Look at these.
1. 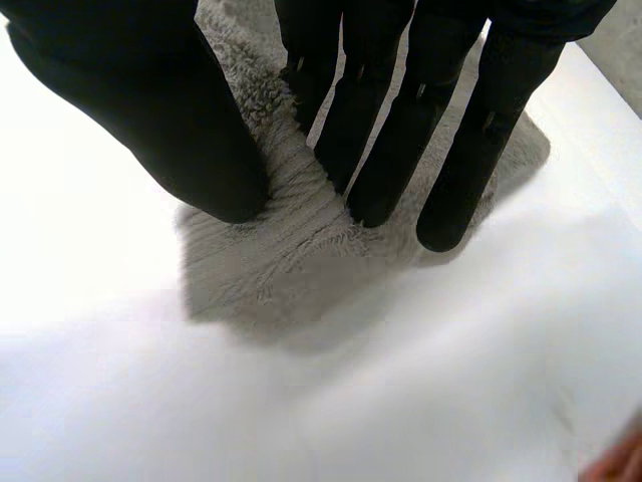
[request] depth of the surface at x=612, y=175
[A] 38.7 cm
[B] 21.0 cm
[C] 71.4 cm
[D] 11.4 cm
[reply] [A] 38.7 cm
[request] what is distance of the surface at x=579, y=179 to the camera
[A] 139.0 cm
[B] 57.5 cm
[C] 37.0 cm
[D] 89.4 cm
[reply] [C] 37.0 cm
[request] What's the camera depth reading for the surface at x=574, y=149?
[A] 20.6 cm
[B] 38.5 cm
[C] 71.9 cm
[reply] [B] 38.5 cm
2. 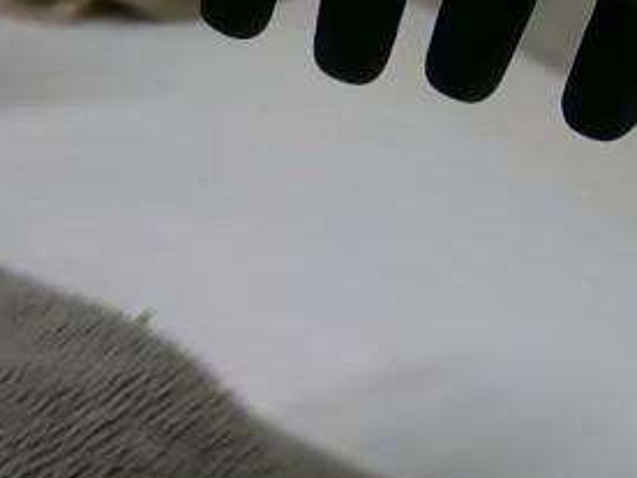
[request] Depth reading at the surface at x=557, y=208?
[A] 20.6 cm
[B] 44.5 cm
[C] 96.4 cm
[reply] [B] 44.5 cm
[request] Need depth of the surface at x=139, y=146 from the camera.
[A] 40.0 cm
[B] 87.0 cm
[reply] [A] 40.0 cm
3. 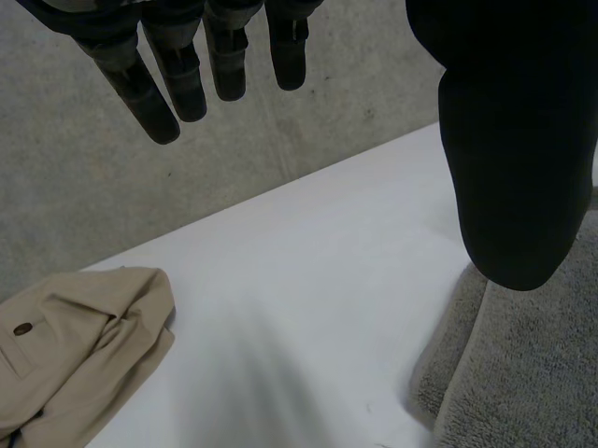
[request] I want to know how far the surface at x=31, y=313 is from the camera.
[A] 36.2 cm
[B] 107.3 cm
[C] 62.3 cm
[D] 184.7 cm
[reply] [A] 36.2 cm
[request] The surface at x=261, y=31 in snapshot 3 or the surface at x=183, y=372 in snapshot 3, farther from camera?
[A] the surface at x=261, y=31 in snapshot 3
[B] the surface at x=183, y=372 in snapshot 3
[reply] [A] the surface at x=261, y=31 in snapshot 3
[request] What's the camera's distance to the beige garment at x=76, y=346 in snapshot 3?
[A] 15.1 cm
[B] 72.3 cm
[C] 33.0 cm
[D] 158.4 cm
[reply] [C] 33.0 cm
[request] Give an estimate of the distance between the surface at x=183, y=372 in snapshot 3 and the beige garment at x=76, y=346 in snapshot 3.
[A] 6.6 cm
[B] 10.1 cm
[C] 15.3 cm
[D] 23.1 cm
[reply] [B] 10.1 cm
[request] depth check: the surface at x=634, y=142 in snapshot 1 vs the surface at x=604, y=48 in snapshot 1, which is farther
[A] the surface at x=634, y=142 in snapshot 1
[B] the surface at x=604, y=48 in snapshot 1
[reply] [B] the surface at x=604, y=48 in snapshot 1
